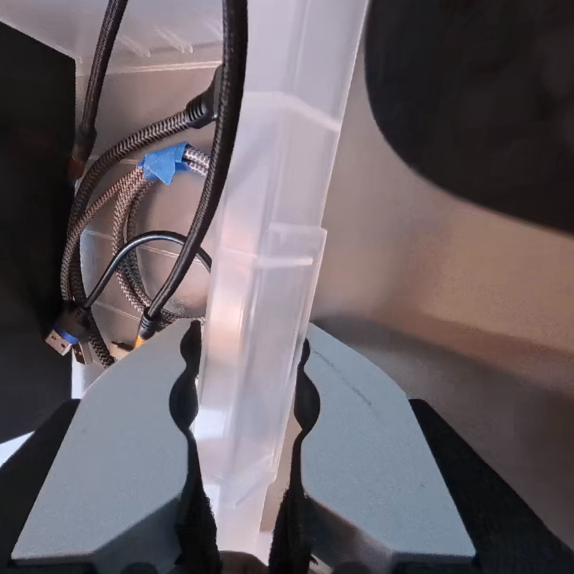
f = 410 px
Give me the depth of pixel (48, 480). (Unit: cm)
6.5 cm.
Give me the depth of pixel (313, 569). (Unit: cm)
14.3 cm.
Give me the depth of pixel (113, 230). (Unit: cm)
18.0 cm.
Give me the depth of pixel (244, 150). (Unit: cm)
9.9 cm.
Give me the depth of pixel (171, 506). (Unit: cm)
6.2 cm.
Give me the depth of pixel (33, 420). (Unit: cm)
19.8 cm.
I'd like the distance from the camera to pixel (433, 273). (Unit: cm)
12.4 cm.
